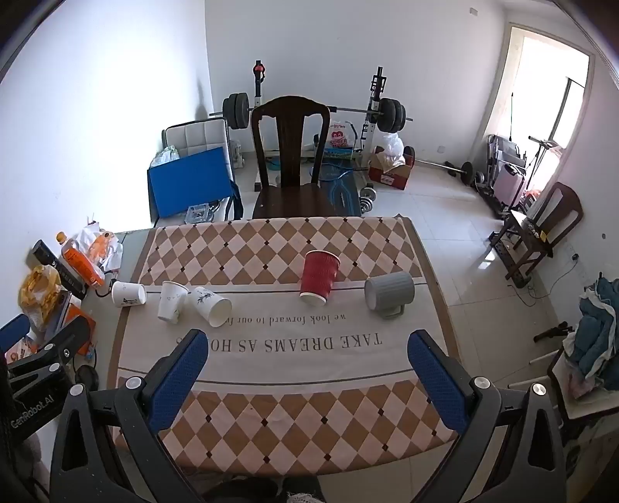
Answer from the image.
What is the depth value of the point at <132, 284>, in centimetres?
50.8 centimetres
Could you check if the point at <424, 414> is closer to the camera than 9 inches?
no
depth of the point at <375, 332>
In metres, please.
0.528 metres
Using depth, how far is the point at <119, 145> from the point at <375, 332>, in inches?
47.8 inches
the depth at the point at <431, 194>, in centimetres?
211.0 centimetres
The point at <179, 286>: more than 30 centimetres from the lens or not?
yes
